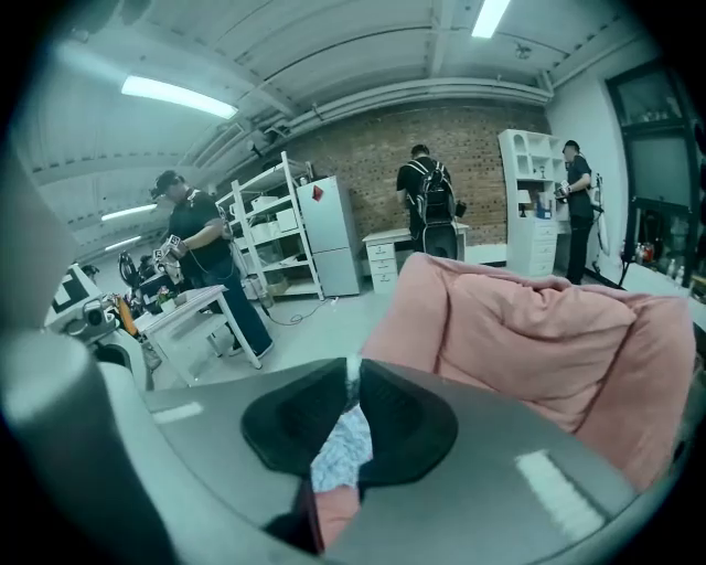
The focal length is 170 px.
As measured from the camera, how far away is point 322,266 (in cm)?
213.8

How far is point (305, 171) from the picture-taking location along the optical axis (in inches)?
85.69

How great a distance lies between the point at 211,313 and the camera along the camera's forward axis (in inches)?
43.82

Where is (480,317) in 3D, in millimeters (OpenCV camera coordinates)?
(238, 80, 274)

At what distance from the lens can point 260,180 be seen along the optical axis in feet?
6.29

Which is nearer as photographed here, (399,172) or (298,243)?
(399,172)

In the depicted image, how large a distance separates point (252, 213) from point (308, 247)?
3.394 ft

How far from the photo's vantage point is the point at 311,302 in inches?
91.17

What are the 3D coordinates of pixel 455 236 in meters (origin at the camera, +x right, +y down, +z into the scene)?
(0.919, -0.376, 1.413)

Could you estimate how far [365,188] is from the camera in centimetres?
220.7

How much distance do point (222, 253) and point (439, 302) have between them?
149.4 centimetres

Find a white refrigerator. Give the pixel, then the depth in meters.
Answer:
(330, 232), 1.939 meters

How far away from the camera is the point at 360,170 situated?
2.12 metres

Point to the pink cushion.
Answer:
[531,330]

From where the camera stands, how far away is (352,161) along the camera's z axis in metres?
2.10

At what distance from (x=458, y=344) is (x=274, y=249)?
2952 millimetres

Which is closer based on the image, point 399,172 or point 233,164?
point 399,172

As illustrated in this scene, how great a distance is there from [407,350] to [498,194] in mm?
2682

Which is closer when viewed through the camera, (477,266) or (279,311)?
(477,266)
